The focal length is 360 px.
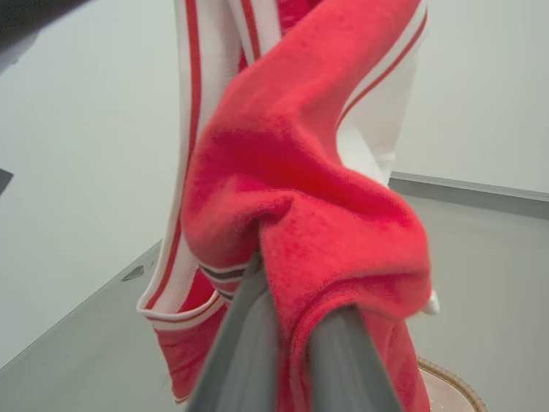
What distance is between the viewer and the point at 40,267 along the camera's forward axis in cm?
65.2

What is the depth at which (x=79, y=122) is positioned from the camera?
64.4 cm

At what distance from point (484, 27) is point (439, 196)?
1.308 ft

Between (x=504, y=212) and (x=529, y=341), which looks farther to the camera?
(x=504, y=212)

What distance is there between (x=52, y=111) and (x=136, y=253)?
0.34 m

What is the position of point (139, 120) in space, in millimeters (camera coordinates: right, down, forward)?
(-282, -178, 736)

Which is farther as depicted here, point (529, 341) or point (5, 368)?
point (5, 368)

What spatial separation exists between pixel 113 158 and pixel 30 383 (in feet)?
1.51

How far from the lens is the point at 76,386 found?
0.67m

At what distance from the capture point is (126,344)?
73.2 centimetres

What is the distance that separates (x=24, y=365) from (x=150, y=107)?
1.920ft

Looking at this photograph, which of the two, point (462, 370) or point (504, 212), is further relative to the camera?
point (504, 212)

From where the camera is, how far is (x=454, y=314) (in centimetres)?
61.8

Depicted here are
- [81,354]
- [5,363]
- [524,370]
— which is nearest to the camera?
[524,370]

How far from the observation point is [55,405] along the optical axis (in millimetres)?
650

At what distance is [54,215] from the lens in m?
0.65

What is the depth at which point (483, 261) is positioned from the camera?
27.30 inches

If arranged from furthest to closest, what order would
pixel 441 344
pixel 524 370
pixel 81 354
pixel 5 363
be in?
1. pixel 81 354
2. pixel 5 363
3. pixel 441 344
4. pixel 524 370

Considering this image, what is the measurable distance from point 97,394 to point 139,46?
0.66 m

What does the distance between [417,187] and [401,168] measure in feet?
0.28

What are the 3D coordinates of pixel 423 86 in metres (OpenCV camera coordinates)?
(0.311, -0.250, 0.726)

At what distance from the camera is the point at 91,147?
672 millimetres

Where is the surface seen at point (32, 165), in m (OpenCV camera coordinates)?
(-0.413, -0.069, 0.603)
